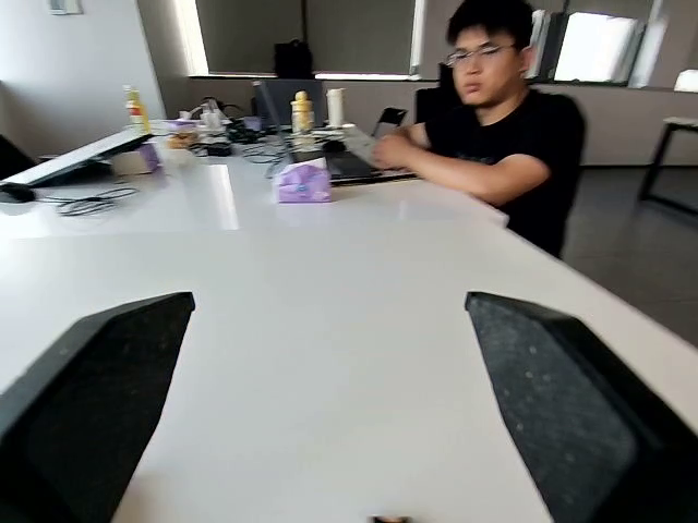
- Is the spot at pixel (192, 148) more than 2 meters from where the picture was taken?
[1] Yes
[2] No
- 2
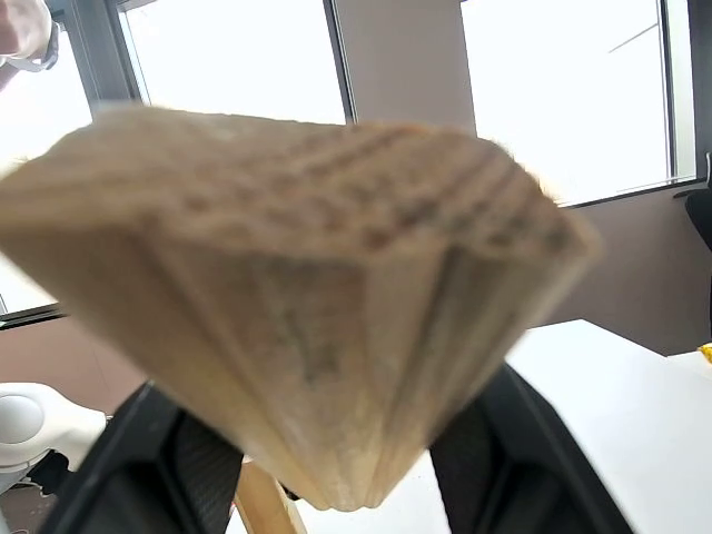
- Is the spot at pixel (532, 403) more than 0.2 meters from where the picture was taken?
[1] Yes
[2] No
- 2
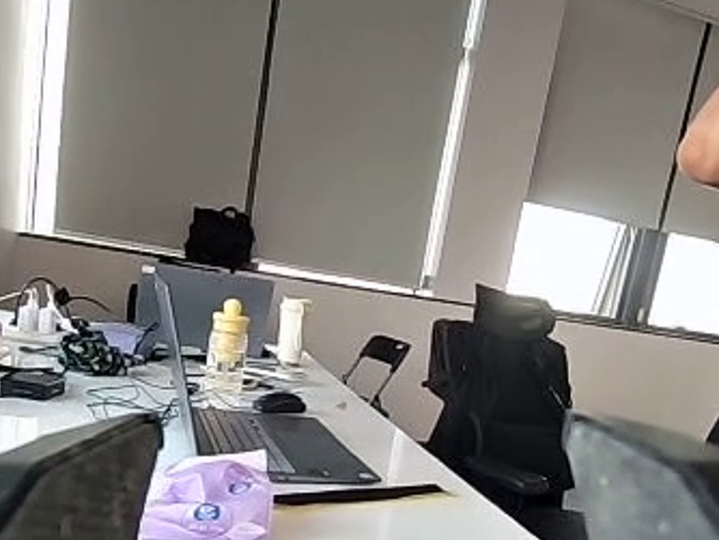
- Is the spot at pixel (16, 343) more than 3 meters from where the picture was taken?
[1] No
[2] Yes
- 1
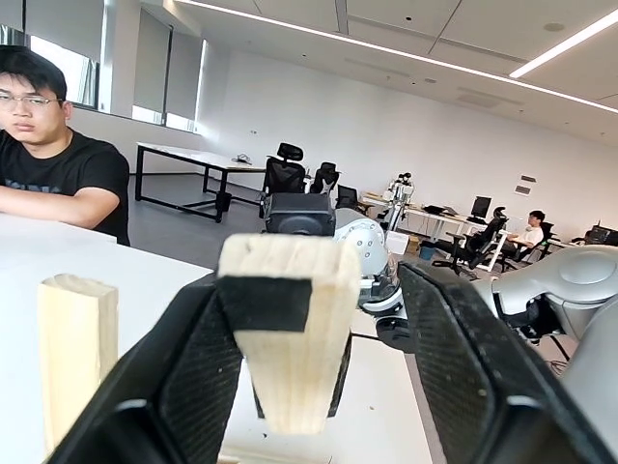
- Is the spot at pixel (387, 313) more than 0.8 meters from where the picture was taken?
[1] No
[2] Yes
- 1
